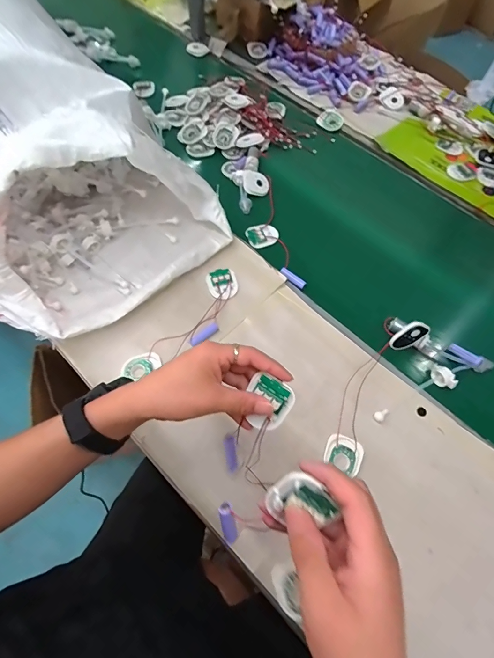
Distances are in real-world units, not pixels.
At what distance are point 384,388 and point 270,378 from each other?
0.243 metres

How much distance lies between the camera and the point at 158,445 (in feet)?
1.621

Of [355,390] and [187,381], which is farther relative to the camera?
[355,390]

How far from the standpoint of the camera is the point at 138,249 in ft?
2.141

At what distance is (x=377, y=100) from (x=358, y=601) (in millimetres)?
1034

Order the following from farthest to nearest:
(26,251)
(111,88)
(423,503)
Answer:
1. (26,251)
2. (111,88)
3. (423,503)

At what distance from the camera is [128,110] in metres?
0.533

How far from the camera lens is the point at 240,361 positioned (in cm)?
35.5

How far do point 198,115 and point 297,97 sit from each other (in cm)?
26.8

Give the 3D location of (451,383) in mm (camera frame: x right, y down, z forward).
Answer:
(304, 81, 539)

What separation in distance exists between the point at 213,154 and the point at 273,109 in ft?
0.681

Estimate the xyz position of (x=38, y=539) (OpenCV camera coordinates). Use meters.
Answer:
(-0.327, 0.331, 0.569)

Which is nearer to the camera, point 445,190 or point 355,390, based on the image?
point 355,390

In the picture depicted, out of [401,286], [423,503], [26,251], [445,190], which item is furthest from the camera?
[401,286]

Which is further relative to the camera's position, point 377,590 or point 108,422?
point 108,422

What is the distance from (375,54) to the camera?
1.004 meters

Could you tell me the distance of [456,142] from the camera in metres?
0.843

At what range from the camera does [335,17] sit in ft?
3.114

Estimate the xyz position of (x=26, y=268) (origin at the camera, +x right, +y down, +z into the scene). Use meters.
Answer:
(-0.354, -0.098, 0.583)

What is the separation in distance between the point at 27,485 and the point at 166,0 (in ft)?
4.647

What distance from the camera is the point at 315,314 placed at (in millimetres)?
594

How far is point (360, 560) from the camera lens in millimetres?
227

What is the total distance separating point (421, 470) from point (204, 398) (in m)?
0.338
